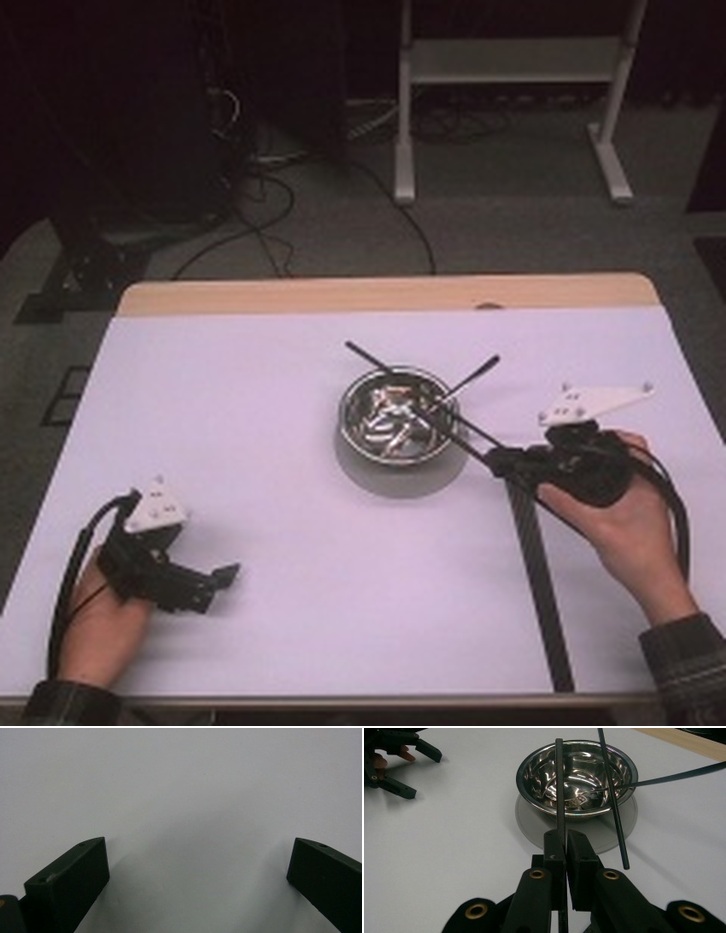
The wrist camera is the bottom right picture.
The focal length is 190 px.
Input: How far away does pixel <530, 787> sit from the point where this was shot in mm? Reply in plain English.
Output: Somewhere near 229 mm.
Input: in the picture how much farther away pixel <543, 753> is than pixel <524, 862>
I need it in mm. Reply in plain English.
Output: I'd say 39 mm.
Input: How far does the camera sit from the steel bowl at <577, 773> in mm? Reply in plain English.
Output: It's roughly 262 mm from the lens.
